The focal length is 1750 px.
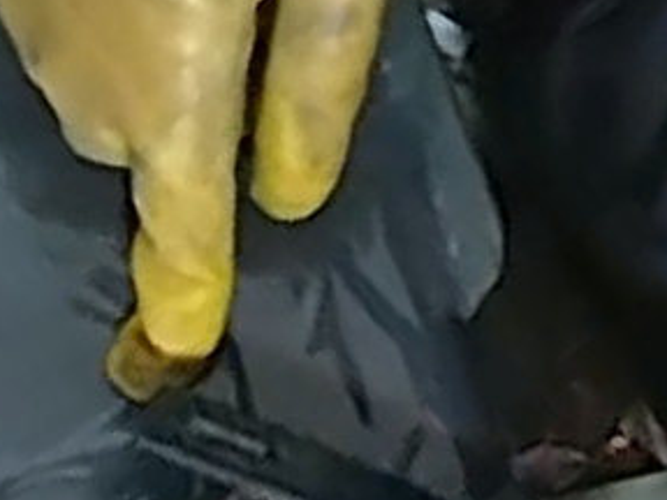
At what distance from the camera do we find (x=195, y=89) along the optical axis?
36.4cm

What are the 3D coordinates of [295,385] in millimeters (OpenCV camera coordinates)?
(-9, 31, 403)

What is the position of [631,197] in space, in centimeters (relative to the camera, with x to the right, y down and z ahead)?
(7.3, -1.3, 44.5)

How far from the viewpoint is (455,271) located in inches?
16.98

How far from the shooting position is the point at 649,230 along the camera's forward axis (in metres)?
0.447

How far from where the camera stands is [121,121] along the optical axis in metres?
0.376

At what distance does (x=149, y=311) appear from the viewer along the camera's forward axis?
389 millimetres

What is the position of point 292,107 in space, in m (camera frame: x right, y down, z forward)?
(-0.009, -0.031, 0.387)

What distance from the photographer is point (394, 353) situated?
0.406m

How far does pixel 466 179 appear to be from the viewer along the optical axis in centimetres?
42.2

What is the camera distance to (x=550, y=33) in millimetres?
469

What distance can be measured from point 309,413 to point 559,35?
13.0 cm

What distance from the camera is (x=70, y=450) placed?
0.388 metres
